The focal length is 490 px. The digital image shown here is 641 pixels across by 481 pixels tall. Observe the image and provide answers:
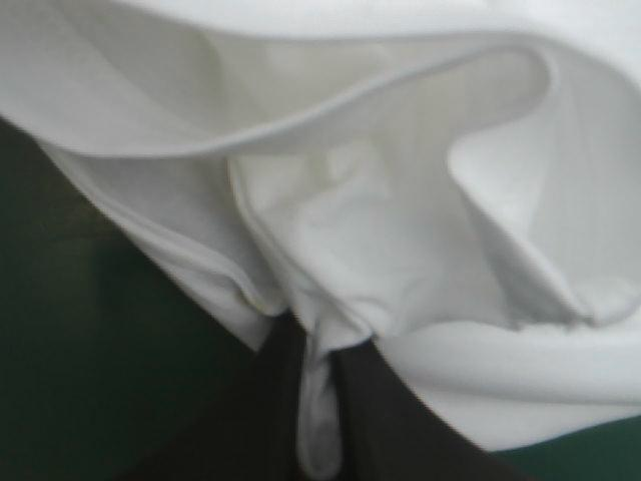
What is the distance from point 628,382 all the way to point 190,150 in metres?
0.112

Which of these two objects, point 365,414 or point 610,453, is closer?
point 365,414

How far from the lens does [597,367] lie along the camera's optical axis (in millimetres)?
115

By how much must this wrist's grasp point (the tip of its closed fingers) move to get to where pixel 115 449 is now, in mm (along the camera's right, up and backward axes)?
(-50, -25, -1)

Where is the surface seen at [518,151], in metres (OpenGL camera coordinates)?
(0.044, 0.014, -0.109)

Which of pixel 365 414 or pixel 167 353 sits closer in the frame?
pixel 365 414

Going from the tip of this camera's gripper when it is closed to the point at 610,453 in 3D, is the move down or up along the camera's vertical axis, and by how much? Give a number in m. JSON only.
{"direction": "down", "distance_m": 0.028}

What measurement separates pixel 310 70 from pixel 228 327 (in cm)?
5.9

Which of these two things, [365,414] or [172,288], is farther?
[172,288]

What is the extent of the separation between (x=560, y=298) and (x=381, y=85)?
0.199 ft

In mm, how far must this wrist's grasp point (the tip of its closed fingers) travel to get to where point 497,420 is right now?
46

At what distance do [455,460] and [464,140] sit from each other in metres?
0.066

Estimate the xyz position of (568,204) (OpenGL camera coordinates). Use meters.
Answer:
(0.056, 0.002, -0.111)

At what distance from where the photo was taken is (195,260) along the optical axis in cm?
10.7

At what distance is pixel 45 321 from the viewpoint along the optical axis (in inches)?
4.38

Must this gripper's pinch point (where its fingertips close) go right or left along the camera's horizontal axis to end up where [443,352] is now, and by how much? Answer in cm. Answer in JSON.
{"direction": "right", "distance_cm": 2.7}

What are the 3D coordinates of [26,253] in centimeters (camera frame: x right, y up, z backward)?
(-6.2, -0.8, -10.7)

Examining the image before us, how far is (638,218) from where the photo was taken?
108 millimetres

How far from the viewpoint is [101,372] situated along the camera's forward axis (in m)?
0.115

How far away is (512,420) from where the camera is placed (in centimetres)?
12.1

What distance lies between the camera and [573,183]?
0.110 metres

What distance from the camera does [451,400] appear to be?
118 mm

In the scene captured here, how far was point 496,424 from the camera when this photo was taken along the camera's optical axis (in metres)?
0.121
